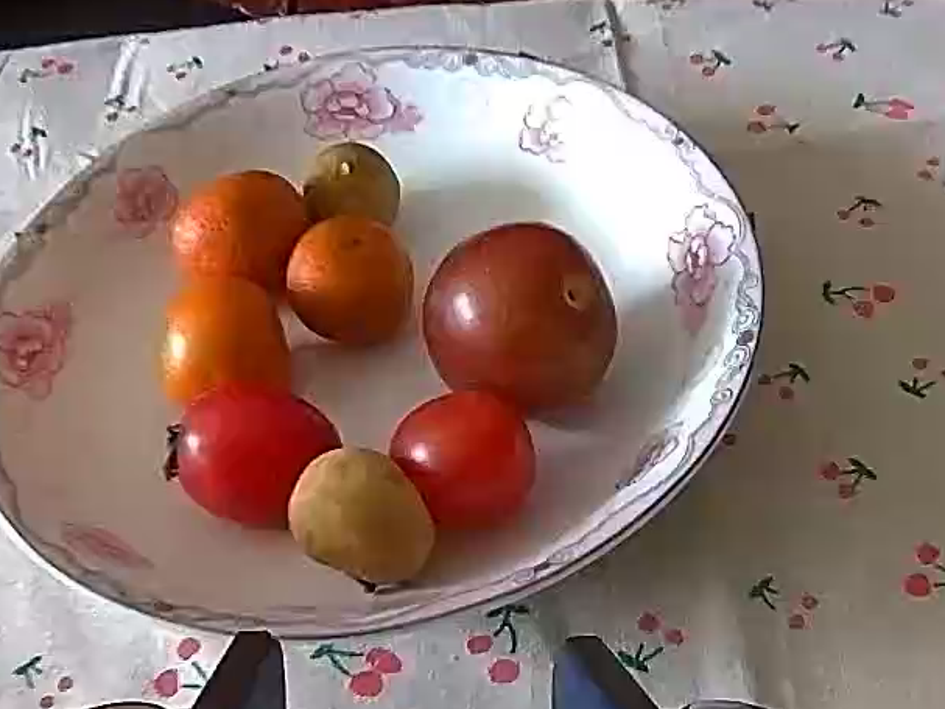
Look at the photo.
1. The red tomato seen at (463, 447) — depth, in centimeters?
22.3 cm.
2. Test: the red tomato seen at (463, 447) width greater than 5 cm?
no
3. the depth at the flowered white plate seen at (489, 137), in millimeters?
It's roughly 309 mm from the lens.
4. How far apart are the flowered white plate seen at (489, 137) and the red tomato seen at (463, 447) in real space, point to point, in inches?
Around 4.6 in, point to point.
